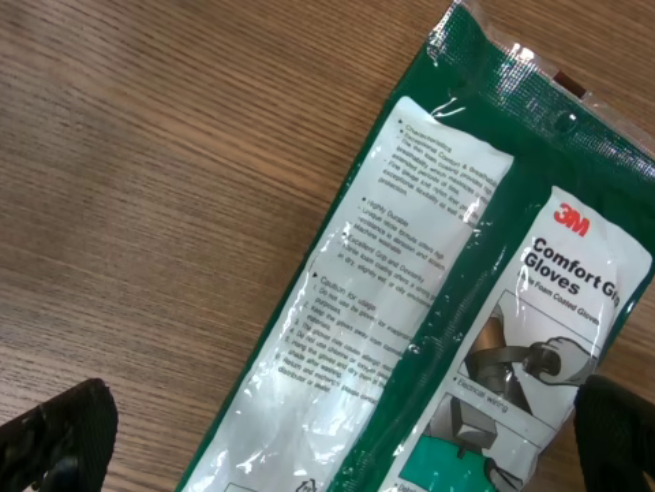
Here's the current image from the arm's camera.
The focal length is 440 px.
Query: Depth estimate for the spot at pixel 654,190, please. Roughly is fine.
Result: 7 inches.
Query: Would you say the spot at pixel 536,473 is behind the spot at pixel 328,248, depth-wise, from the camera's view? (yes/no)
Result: Yes.
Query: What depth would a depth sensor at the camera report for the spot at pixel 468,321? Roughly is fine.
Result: 7 inches.
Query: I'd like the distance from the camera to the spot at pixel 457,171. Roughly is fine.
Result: 7 inches.
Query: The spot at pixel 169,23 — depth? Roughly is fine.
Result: 7 inches.
